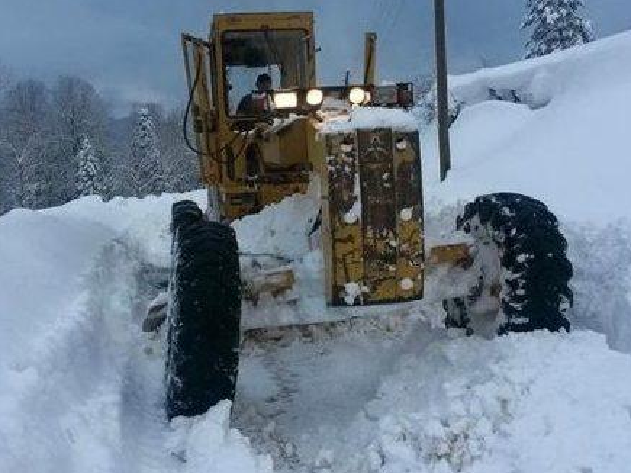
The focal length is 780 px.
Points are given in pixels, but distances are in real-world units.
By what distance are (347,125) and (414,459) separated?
6.33 ft

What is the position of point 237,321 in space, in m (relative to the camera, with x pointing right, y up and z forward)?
(-0.49, -0.53, 4.86)

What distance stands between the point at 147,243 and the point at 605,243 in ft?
26.0

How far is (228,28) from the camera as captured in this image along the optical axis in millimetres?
7750

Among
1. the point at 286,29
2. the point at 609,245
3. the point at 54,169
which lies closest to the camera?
the point at 609,245

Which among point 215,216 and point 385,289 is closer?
point 385,289

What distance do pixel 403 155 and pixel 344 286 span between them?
0.86 meters

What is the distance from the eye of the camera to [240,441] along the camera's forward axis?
443cm

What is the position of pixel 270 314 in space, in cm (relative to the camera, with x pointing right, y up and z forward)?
(-30, -51, 519)

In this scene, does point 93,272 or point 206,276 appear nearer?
point 206,276

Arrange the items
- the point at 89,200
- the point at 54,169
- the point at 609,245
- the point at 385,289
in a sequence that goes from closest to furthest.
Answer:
the point at 385,289 → the point at 609,245 → the point at 89,200 → the point at 54,169

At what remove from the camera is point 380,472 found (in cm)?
412

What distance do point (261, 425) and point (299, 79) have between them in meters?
4.22

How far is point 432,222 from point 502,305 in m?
2.37

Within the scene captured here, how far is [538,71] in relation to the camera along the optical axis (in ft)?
74.1

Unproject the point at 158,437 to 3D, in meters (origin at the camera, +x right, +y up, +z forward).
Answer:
(-0.95, -1.22, 4.74)

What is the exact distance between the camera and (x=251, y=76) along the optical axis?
26.3 feet

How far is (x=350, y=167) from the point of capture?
462cm

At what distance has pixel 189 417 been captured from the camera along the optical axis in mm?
4730

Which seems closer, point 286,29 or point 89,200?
point 286,29

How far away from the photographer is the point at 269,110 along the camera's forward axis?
17.9 ft

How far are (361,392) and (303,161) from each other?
1.84 meters

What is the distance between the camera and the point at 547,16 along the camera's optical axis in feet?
117
